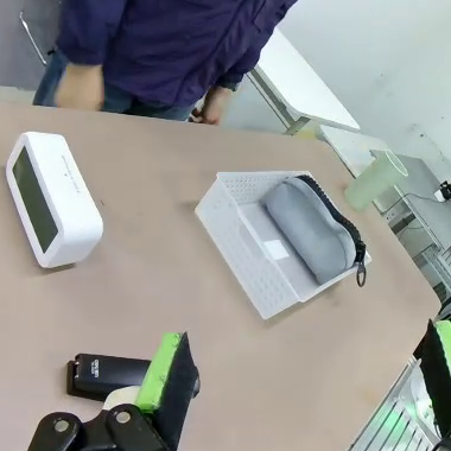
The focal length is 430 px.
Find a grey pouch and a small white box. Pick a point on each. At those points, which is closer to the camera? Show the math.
Grey pouch: pixel (324, 237), depth: about 71.8 cm
Small white box: pixel (273, 275), depth: about 55.4 cm
Comparison: 55.4 < 71.8
Closer to the camera: small white box
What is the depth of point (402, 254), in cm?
113.2
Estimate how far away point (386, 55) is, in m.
3.167
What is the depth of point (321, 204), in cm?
72.5
